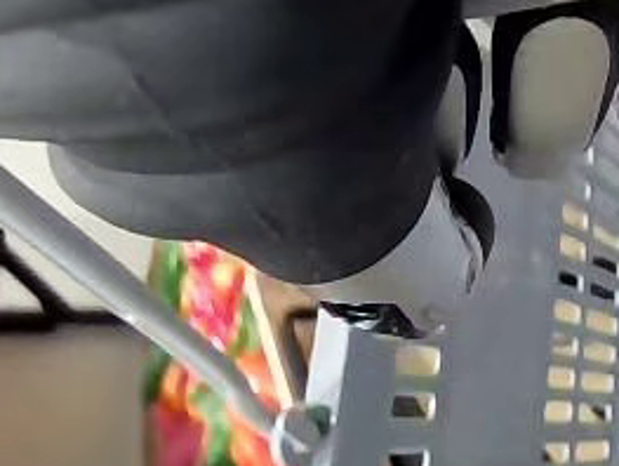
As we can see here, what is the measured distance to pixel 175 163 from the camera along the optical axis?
70 millimetres

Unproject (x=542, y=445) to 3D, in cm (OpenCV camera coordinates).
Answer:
(8.6, 7.9, 25.1)

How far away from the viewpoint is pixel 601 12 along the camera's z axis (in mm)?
83

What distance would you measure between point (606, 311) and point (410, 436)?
12.8 centimetres

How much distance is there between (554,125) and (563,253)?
178 mm

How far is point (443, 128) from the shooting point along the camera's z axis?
8.8cm

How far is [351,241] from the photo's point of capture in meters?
0.087

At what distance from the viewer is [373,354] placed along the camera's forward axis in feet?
0.608

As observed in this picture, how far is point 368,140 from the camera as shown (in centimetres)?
7.0

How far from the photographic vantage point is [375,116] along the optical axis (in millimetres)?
68

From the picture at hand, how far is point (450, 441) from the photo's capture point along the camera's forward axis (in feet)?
0.698

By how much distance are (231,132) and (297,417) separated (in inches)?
5.03

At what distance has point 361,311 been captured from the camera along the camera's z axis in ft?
0.384

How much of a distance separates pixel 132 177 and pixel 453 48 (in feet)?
0.114

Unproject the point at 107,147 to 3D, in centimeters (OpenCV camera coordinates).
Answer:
(-1.8, -0.8, 6.9)

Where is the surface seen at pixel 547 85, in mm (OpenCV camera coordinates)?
(32, -20, 92)

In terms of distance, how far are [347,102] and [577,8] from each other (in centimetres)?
3.7

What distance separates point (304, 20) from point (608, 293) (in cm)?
26.4
